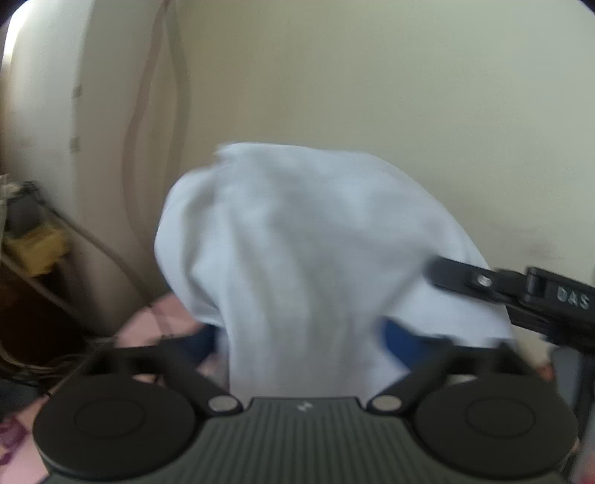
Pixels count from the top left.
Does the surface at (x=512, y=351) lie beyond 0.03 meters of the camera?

yes

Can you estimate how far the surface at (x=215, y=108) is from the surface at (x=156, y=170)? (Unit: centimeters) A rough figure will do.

about 14 centimeters

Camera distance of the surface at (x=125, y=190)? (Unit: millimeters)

about 342 millimeters

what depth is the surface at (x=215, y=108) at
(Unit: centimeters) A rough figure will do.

about 33 centimeters

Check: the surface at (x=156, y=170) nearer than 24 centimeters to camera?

no

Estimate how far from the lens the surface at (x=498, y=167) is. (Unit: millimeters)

about 266 millimeters

